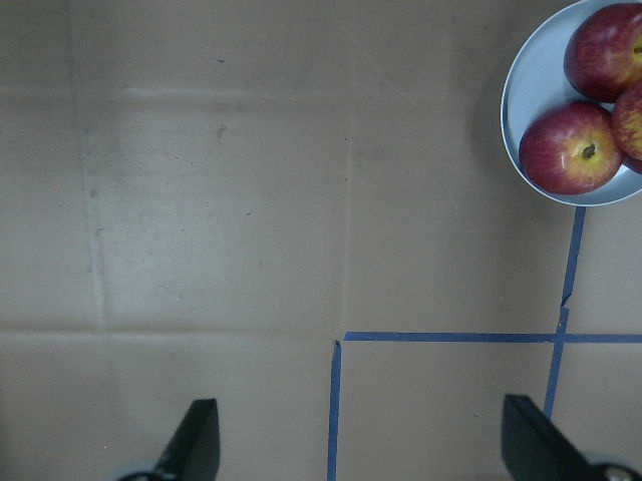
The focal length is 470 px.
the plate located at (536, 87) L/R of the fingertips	right
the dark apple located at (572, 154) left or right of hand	right
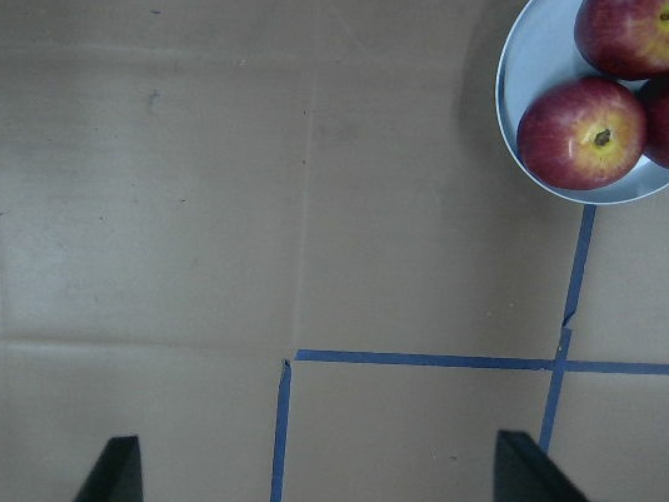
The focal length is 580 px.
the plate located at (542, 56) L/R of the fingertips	right
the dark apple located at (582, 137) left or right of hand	right
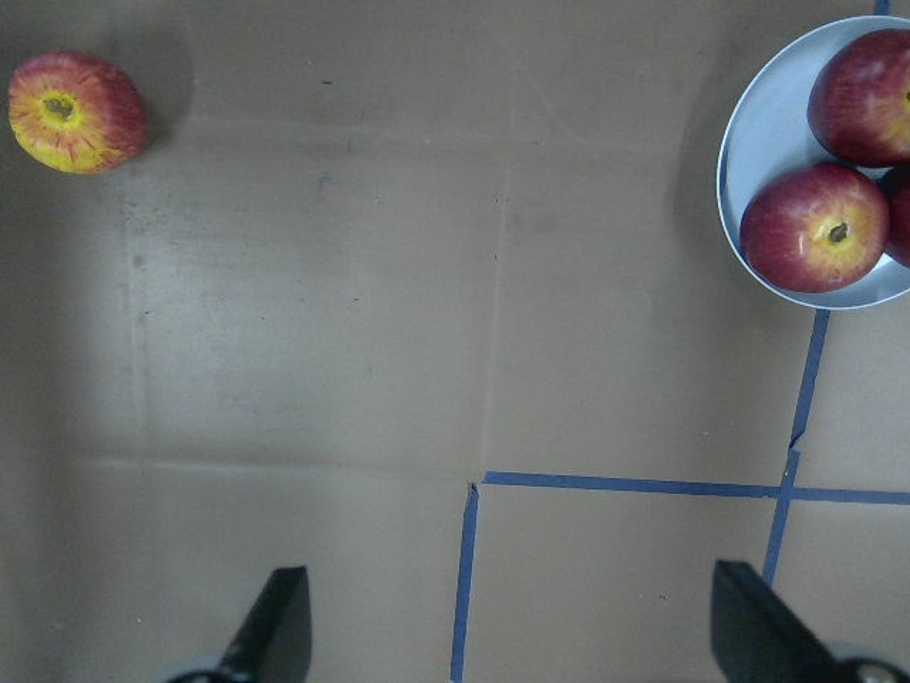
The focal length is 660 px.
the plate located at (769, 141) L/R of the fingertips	right
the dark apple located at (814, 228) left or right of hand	right
